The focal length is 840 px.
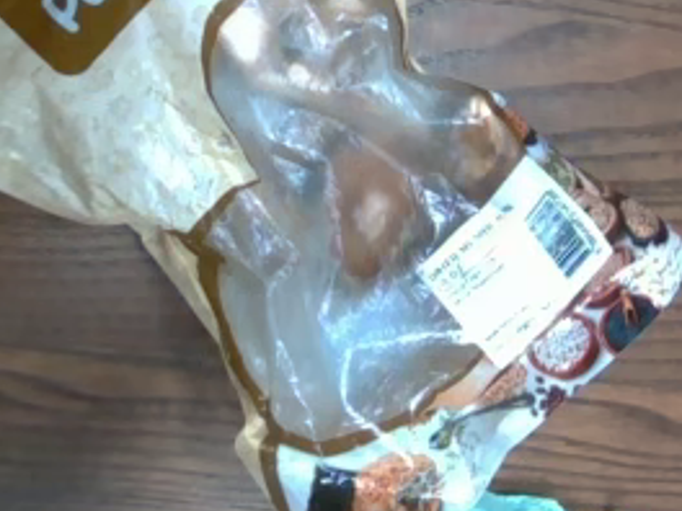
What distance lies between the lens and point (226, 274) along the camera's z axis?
21.8 centimetres

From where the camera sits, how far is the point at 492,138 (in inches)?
9.52

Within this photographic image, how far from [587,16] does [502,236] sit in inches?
3.56

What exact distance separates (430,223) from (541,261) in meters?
0.03

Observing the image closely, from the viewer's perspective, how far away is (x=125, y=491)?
25.7 centimetres

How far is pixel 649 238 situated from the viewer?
0.26 m

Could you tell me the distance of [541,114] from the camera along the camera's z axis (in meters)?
0.28

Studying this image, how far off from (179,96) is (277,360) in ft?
0.24

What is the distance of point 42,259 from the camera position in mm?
243

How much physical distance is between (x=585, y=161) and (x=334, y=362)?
4.49 inches

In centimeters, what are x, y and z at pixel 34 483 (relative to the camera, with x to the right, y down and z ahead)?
(-9.3, 6.9, 25.0)

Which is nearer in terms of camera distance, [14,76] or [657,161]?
[14,76]

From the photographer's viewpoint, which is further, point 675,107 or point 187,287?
point 675,107

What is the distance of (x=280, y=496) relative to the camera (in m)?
0.23

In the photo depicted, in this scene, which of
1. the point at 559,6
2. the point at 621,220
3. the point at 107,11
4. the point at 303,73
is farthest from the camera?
the point at 559,6

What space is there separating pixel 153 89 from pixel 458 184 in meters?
0.09

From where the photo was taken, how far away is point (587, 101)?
0.28 metres

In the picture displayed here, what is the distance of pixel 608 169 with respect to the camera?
0.930 ft

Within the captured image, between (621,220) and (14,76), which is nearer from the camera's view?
(14,76)

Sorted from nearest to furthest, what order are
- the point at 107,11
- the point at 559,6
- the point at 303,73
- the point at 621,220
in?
the point at 107,11 → the point at 303,73 → the point at 621,220 → the point at 559,6

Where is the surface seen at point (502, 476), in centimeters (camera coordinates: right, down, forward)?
(5.3, 7.3, 28.7)

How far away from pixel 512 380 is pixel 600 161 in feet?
0.28

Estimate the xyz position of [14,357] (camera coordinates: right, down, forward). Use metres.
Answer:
(-0.097, 0.030, 0.244)
